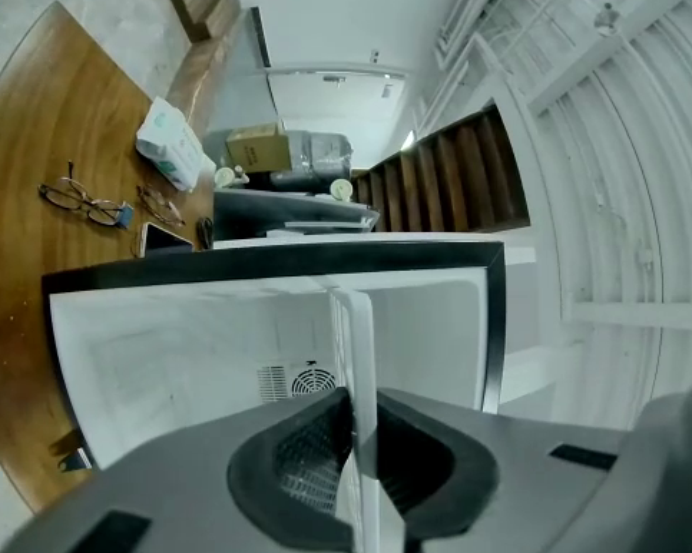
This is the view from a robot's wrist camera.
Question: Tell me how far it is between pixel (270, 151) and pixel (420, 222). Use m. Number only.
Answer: 1.88

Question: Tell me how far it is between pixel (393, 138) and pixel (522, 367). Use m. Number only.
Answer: 4.56

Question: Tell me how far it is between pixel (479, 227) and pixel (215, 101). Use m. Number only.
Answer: 2.64

